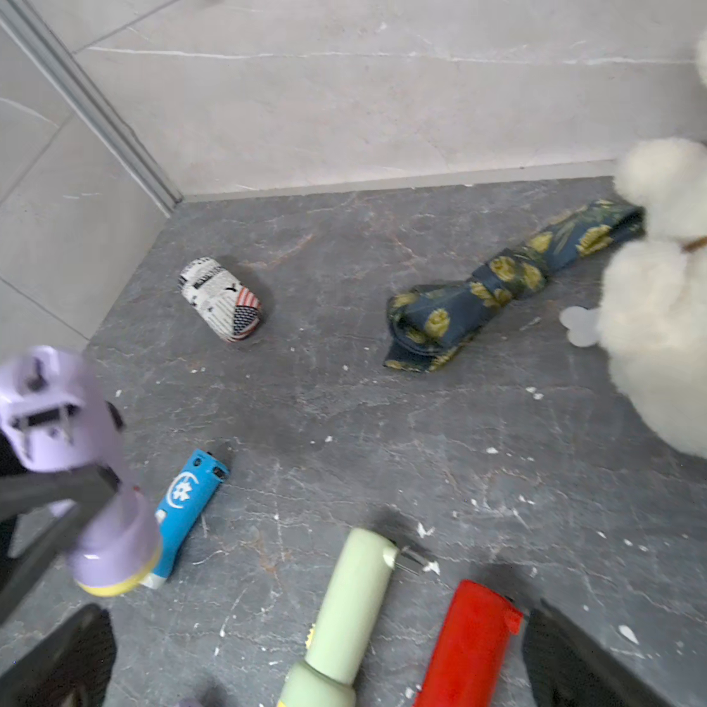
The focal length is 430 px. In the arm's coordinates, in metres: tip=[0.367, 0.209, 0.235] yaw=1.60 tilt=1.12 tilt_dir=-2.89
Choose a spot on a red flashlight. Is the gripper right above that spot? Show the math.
Red flashlight: pixel (483, 621)
Where the gripper would land: (467, 667)
Gap right in the picture: about 0.013 m
Gap up in the picture: about 0.020 m
Picture right, in the arm's axes = (cos(yaw), sin(yaw)) = (cos(1.60), sin(1.60)) = (-0.029, 1.000)
Picture up, in the arm's axes = (-sin(yaw), cos(yaw)) = (-1.000, -0.029)
Move = gap right * picture right + gap up * picture up = 0.013 * (-0.029, 1.000) + 0.020 * (-1.000, -0.029) = (-0.020, 0.012) m
New position = tip + move = (0.367, 0.209) + (-0.020, 0.012) = (0.347, 0.221) m
Length of the move = sqrt((-0.020)^2 + 0.012^2) = 0.023 m
Lined up (within 0.02 m)? 0.023 >= 0.02, so no
